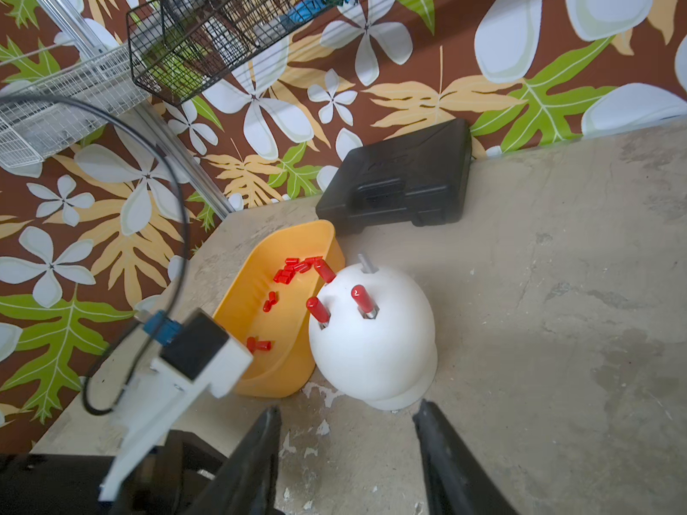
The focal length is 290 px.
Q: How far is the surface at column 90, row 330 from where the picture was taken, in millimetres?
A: ~632 millimetres
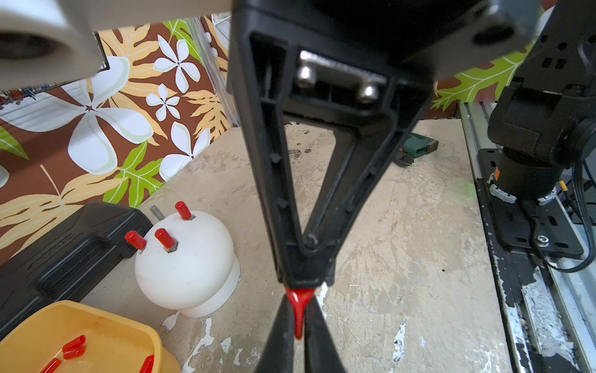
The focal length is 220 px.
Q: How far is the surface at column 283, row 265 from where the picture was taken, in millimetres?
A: ~79 millimetres
